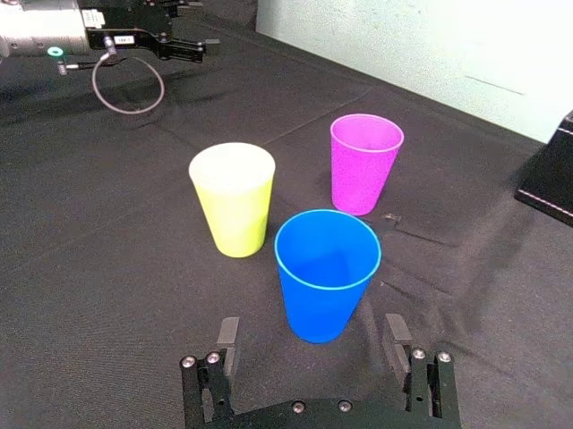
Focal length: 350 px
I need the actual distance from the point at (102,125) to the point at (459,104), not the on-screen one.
71 cm

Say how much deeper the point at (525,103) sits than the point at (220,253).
37 cm

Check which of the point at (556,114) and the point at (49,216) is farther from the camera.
The point at (556,114)

